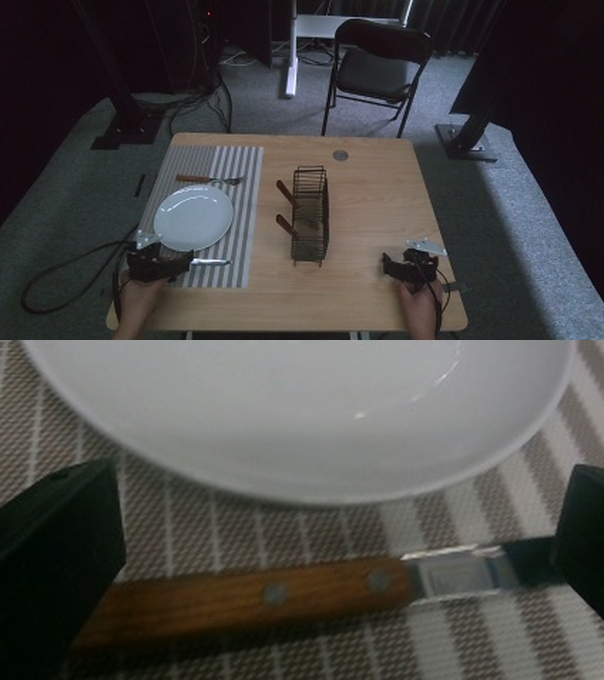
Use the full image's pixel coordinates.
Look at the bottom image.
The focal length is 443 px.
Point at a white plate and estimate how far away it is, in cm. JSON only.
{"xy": [273, 349], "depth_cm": 15.5}
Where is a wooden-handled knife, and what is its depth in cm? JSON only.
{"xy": [273, 593], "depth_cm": 10.9}
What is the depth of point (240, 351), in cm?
15.2
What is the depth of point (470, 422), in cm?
14.3
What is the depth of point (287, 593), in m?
0.109
